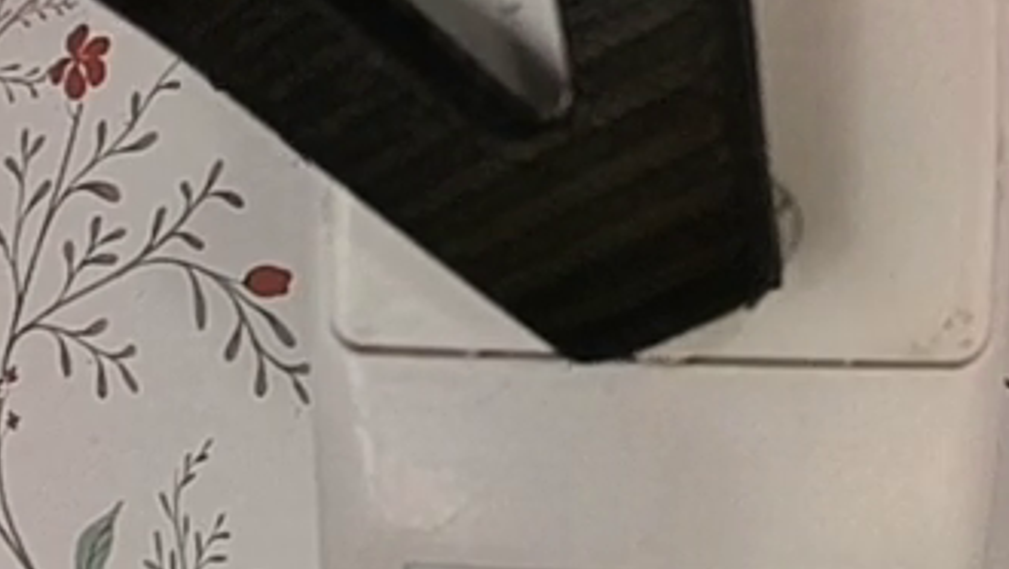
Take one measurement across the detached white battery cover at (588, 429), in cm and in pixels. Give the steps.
Real size ≈ 5.0 cm
Endpoints: (320, 418), (992, 446)
Apparent size = √((992 − 320)² + (446 − 418)²) = 673 px
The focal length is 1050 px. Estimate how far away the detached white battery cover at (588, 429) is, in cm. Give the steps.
Distance from the camera = focal length × real size / apparent size = 1050 × 5.0 / 673 = 7.8 cm
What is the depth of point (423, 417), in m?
0.07
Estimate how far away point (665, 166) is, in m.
0.06
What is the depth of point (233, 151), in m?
0.23
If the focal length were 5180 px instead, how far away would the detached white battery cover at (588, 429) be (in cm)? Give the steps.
Distance from the camera = focal length × real size / apparent size = 5180 × 5.0 / 673 = 38.5 cm
